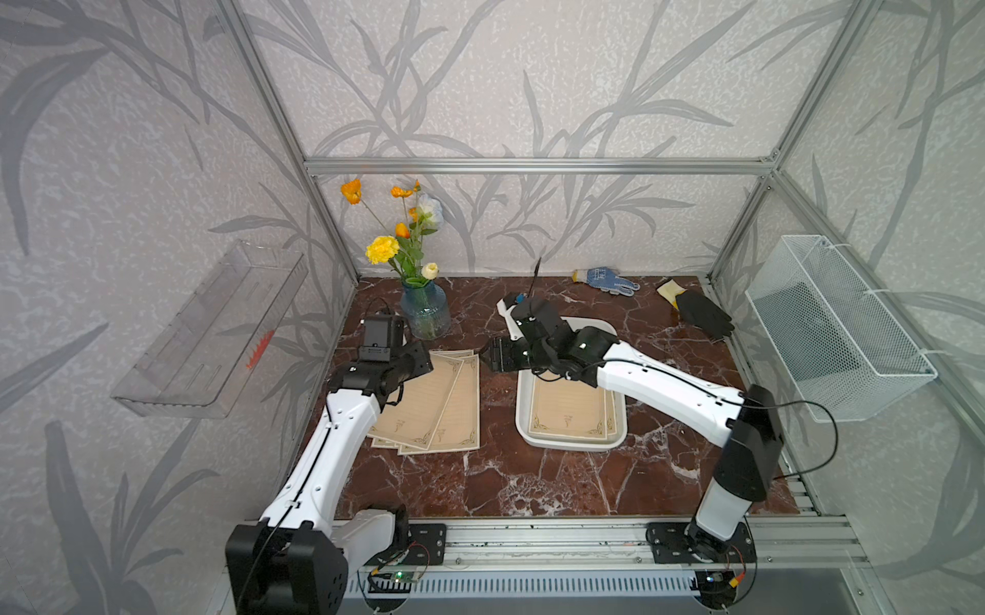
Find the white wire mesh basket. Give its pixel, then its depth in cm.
(867, 369), 59.8 cm
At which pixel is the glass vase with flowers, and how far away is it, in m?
(427, 312), 1.000 m
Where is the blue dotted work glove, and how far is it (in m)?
(599, 278), 1.203 m
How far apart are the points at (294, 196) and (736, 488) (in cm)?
109.8
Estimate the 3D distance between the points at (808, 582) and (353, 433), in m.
0.876
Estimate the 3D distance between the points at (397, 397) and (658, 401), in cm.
45.4
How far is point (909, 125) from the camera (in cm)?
66.1
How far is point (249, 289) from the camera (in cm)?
77.0
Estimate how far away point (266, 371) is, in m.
0.857
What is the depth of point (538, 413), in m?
0.927
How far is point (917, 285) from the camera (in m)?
0.648
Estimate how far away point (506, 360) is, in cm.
68.2
